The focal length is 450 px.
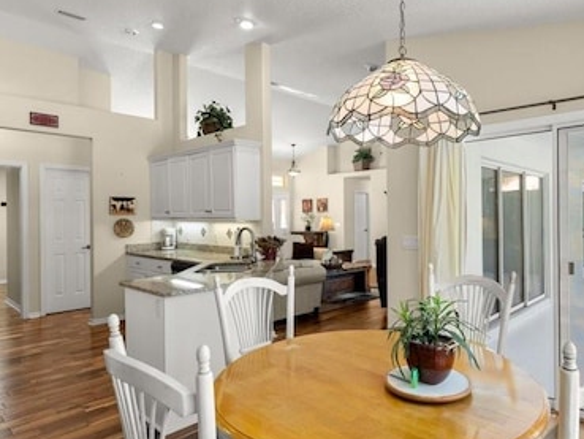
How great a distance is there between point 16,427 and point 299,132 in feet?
25.0

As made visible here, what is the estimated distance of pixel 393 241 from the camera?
3.94 m

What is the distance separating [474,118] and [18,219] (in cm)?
684

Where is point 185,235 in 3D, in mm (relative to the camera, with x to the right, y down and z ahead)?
(-1439, 216, 6494)

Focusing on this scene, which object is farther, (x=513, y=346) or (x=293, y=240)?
(x=293, y=240)

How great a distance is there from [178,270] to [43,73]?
8.97 feet

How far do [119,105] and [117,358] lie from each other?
6237mm

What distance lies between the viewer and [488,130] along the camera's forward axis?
330 cm

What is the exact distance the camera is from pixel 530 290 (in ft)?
13.2

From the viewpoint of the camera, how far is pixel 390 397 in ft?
4.94

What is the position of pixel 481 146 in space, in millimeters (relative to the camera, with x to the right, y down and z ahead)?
(1637, -625, 3679)

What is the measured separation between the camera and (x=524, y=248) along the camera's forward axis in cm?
407

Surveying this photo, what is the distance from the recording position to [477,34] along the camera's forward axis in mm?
3366

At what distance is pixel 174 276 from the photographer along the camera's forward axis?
361cm

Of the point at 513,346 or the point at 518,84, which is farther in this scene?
the point at 513,346

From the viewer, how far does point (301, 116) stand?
9031 millimetres

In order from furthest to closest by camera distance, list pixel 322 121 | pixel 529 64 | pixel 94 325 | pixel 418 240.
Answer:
pixel 322 121
pixel 94 325
pixel 418 240
pixel 529 64

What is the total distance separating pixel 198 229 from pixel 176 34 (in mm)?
2536

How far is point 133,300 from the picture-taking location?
10.8 ft

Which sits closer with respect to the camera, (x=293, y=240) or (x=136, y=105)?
(x=136, y=105)

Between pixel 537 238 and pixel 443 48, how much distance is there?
1.97 metres

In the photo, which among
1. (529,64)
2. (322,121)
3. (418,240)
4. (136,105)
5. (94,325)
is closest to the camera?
(529,64)

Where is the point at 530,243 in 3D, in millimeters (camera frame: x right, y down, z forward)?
(2288, 226, 4055)
